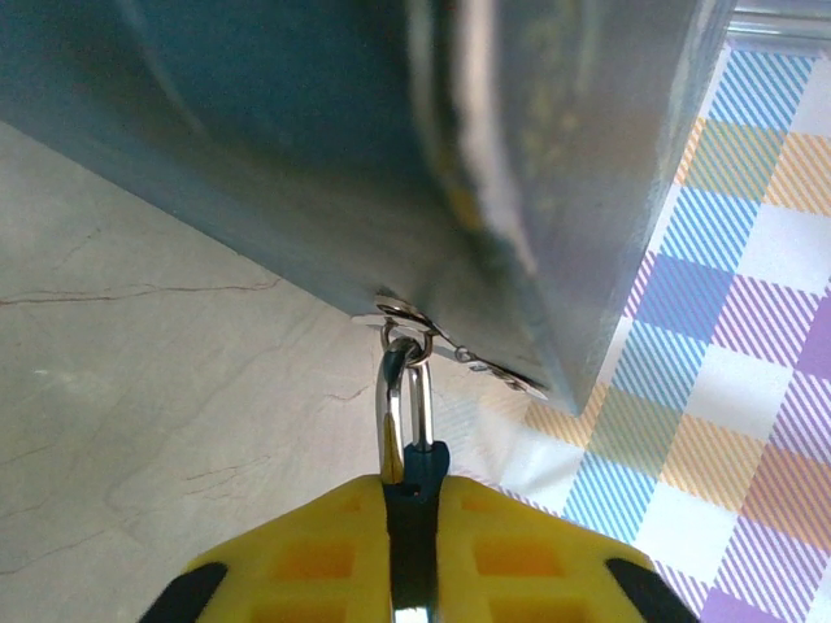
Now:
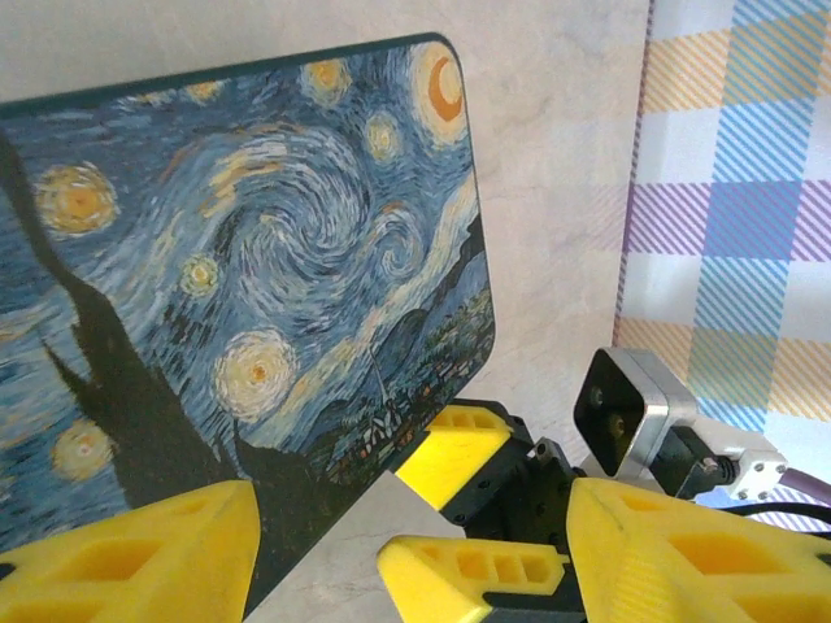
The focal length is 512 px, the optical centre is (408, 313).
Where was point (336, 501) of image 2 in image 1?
moved
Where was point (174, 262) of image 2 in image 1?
out of view
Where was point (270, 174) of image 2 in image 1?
out of view
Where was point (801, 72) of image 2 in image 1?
[753, 178]
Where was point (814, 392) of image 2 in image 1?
[702, 471]
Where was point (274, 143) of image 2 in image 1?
out of view
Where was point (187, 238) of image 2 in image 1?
out of view
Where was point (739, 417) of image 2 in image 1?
[631, 482]
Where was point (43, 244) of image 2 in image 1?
out of view
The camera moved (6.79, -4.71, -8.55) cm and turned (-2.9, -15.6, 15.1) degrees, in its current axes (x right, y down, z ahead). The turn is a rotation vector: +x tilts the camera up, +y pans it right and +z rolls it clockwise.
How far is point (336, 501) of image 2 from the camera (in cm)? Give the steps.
In image 1: it moved, so can't triangulate
Estimated depth ≈ 15.4 cm
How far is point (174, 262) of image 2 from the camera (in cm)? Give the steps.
In image 1: out of view, so can't triangulate
Estimated depth ≈ 10.6 cm
